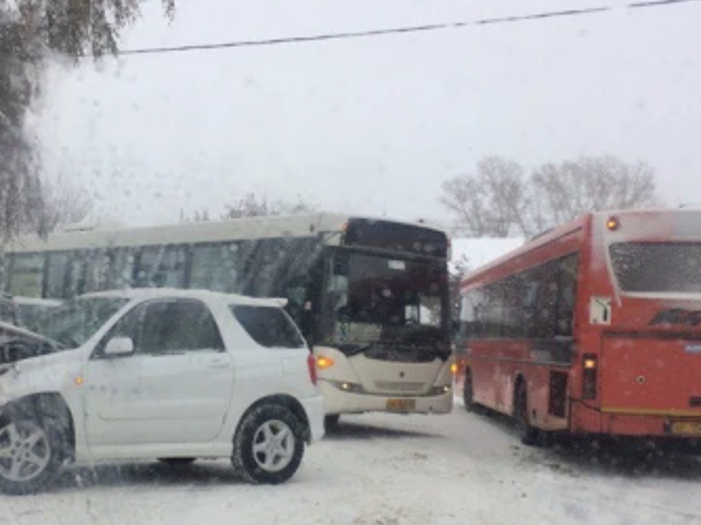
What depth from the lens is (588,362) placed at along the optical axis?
37.8 ft

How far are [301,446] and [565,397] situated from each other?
4.80 m

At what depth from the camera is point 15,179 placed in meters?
6.14

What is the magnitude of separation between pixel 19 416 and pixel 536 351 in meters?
8.63

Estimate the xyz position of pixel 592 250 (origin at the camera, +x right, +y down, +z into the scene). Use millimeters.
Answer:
(2615, -114, 11671)

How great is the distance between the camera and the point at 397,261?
416 inches

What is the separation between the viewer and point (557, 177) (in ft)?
25.3

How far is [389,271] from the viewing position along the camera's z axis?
10.3m

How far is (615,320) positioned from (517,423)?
317 centimetres

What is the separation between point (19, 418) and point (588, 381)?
7.35 meters

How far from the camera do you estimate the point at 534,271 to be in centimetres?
1339

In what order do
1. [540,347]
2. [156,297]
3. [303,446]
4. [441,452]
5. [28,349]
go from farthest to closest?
[540,347]
[441,452]
[303,446]
[156,297]
[28,349]

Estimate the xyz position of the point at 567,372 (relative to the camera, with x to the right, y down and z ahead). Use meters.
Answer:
(2.41, 1.23, 11.87)

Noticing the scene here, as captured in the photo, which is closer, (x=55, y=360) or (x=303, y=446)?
(x=55, y=360)

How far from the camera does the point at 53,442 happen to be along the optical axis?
5.75 meters

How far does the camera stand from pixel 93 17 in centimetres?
643

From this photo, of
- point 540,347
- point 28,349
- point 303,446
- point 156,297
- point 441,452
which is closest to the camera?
point 28,349

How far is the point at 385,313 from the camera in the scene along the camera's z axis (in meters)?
10.3

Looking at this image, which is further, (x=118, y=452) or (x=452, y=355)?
(x=452, y=355)

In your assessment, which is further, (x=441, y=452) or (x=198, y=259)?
(x=441, y=452)

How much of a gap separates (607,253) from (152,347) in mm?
6564

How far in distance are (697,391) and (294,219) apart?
201 inches

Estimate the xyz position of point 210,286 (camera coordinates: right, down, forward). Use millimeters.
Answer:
(-990, 172, 7428)
